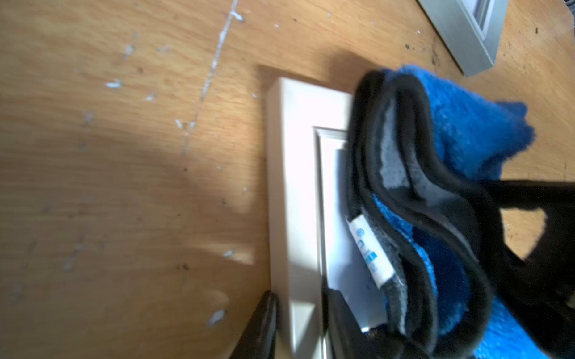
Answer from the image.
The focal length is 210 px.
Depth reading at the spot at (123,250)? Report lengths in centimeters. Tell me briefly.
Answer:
Approximately 7.8 cm.
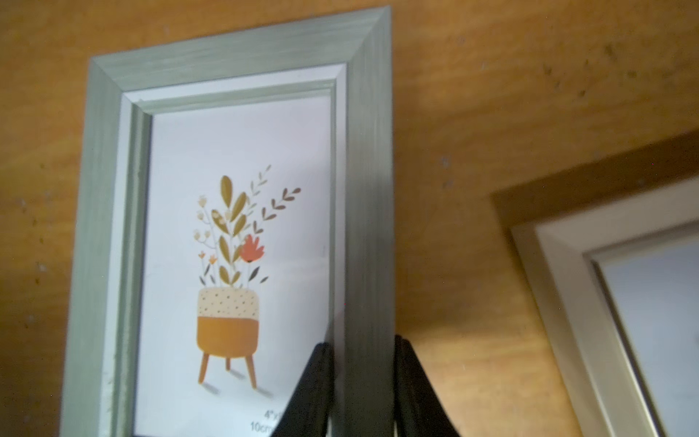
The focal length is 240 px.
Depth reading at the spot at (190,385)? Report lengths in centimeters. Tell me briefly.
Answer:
Approximately 10.4 cm.
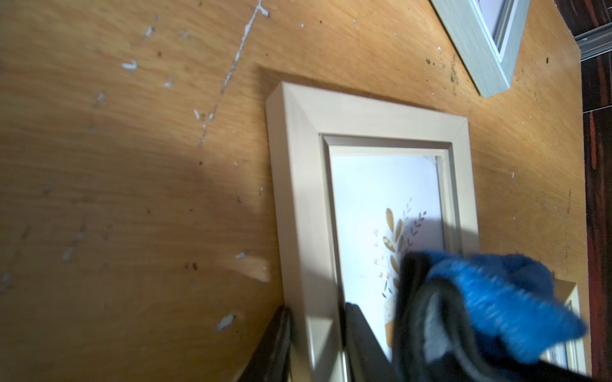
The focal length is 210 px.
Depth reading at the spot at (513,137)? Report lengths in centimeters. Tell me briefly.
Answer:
Approximately 24.8 cm.
